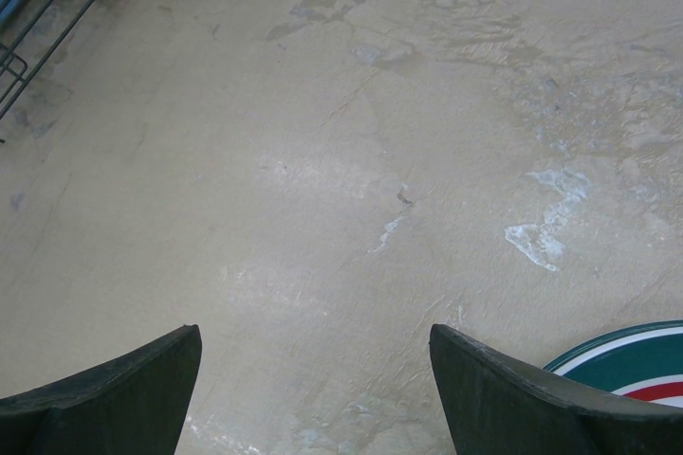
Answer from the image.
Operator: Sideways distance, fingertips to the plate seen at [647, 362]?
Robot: right by 14.3 cm
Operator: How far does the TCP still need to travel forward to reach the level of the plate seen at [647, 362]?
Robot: 0.5 cm
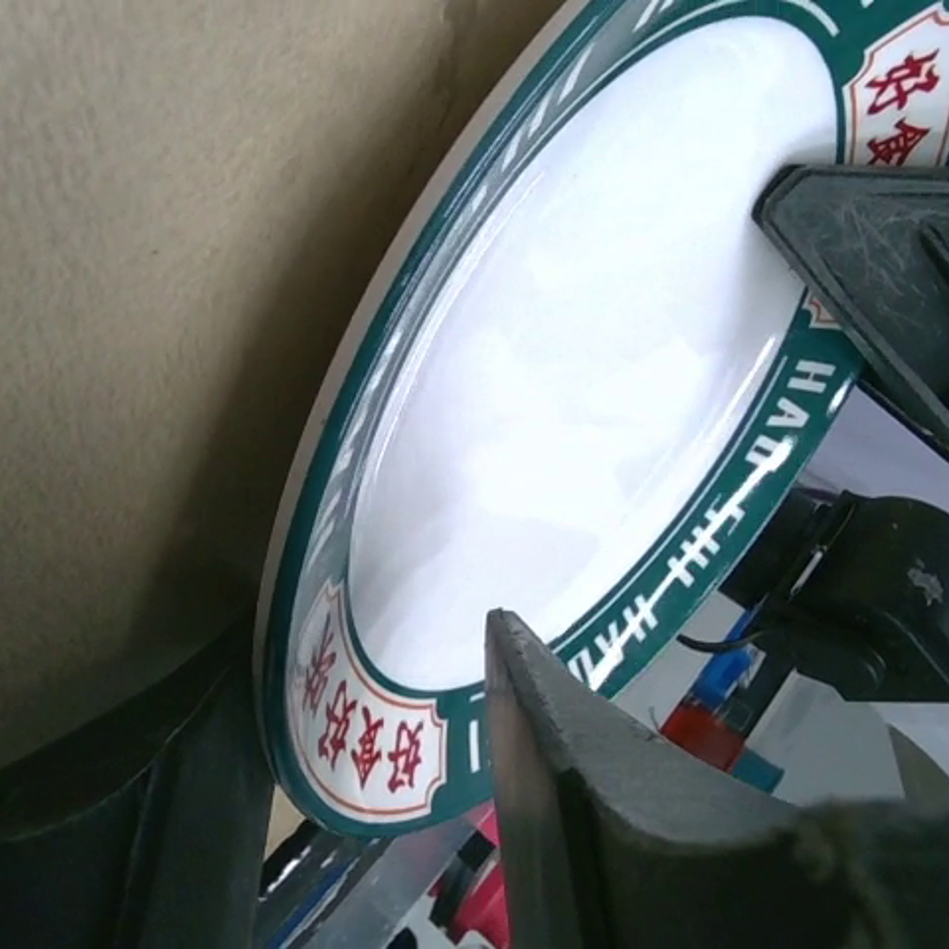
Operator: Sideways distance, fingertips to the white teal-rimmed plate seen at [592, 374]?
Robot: right by 4.0 cm
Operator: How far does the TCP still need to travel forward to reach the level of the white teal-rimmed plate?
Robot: 4.8 cm
